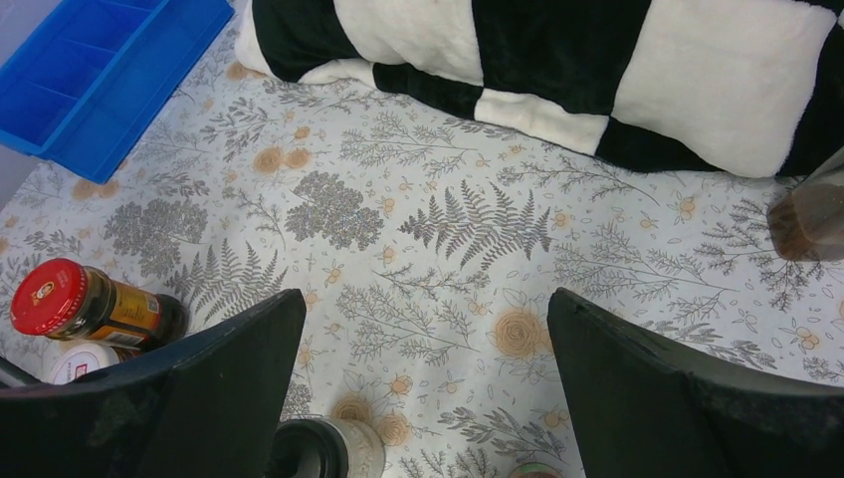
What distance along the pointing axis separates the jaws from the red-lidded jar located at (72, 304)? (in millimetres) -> 103 mm.
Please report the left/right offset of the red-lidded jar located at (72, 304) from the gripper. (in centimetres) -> From here, 28.8 cm to the left.
